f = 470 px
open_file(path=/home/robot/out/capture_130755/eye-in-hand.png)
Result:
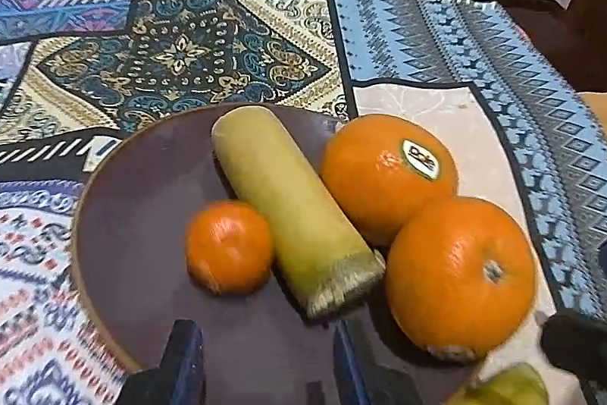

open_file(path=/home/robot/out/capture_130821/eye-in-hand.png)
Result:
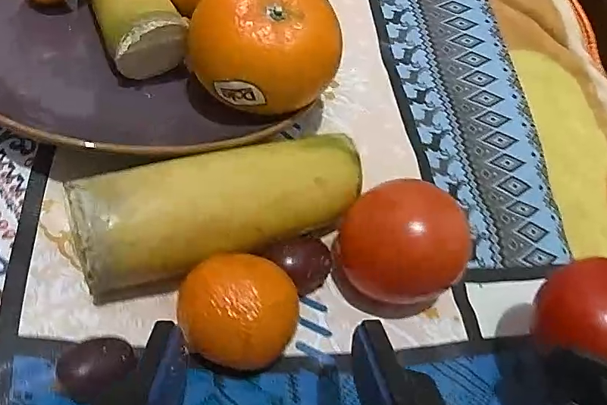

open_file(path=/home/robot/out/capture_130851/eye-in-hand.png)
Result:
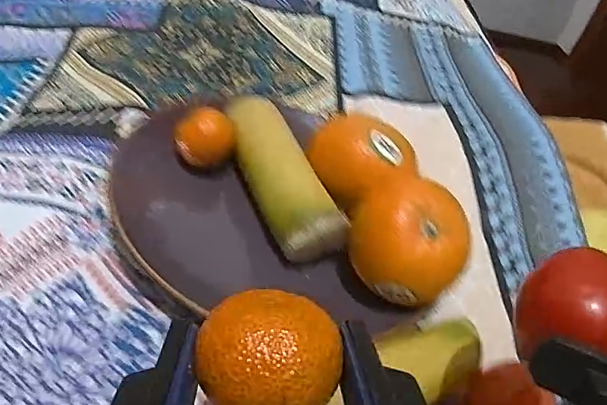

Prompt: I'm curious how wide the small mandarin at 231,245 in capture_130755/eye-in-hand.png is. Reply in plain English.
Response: From the image, the width of the small mandarin at 231,245 in capture_130755/eye-in-hand.png is estimated at 0.035 m.

